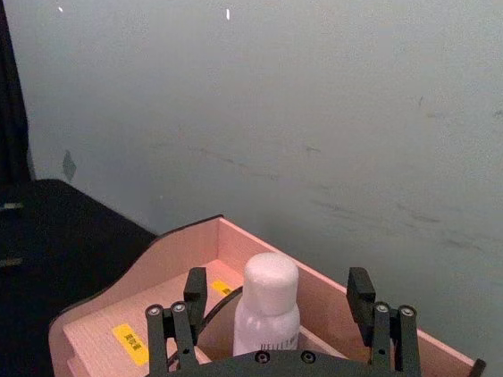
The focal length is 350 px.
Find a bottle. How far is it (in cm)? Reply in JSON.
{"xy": [266, 321], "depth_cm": 21.8}
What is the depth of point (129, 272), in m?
0.339
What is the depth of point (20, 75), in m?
0.862
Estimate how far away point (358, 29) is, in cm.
32.8
